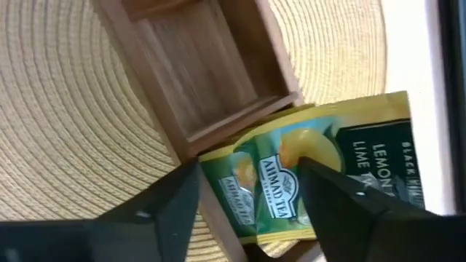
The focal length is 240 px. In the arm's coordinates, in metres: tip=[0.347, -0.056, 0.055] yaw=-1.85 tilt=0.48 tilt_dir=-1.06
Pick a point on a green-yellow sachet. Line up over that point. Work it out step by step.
Green-yellow sachet: at (324, 145)
Spot straight below the gripper: (255, 171)
Error right in the picture ~ 0.021 m
Error up in the picture ~ 0.012 m
Picture right, in the arm's axes = (cos(yaw), sin(yaw)) = (cos(-1.85), sin(-1.85)) = (-0.276, -0.961)
Picture up, in the arm's axes = (-sin(yaw), cos(yaw)) = (0.961, -0.276)
Move = error right * picture right + error up * picture up = 0.021 * (-0.276, -0.961) + 0.012 * (0.961, -0.276) = (0.006, -0.023) m
Target = tip + move = (0.347, -0.056) + (0.006, -0.023) = (0.353, -0.079) m
Length of the move = sqrt(0.006**2 + (-0.023)**2) = 0.024 m
Lined up before the move (within 0.02 m)? 0.024 >= 0.02, so no
